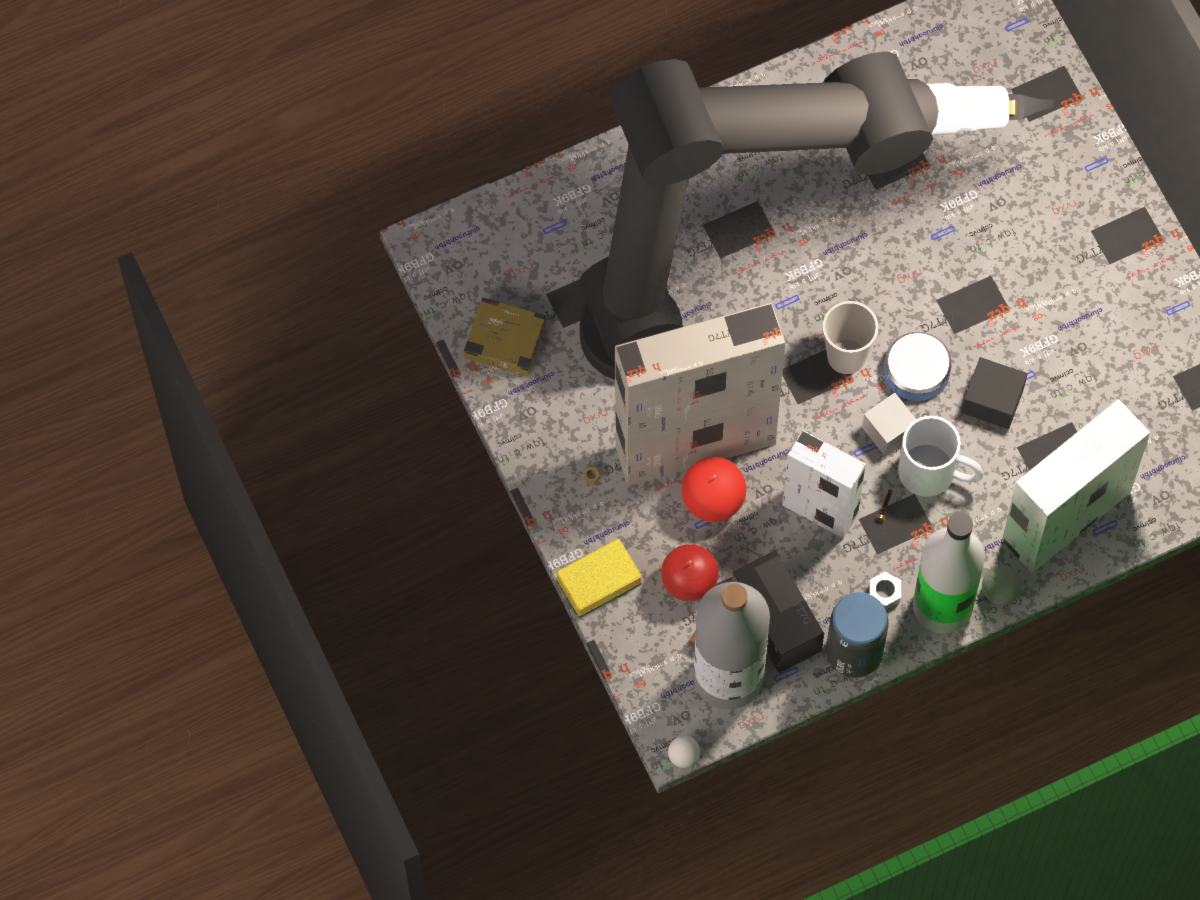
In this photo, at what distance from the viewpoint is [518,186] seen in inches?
221.11

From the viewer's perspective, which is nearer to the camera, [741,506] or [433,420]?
[741,506]

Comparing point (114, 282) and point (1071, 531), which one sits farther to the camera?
point (114, 282)

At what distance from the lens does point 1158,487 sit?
5.464 metres

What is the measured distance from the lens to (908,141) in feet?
16.606

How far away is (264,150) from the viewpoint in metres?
6.356

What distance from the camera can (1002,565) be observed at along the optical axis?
538.5 cm

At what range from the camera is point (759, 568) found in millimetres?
5350

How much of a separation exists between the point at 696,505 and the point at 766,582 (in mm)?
139

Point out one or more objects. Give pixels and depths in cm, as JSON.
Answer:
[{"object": "can", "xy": [917, 366], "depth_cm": 548.6}]

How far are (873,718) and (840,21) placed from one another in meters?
1.088

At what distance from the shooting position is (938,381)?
17.975ft

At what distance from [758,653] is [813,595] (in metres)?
0.242

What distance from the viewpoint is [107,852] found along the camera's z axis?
5977mm

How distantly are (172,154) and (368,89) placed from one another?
0.306m

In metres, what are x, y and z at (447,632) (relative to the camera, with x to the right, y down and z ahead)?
(-0.216, 0.258, 6.089)

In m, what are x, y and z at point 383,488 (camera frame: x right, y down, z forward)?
(-0.310, 0.055, 6.167)
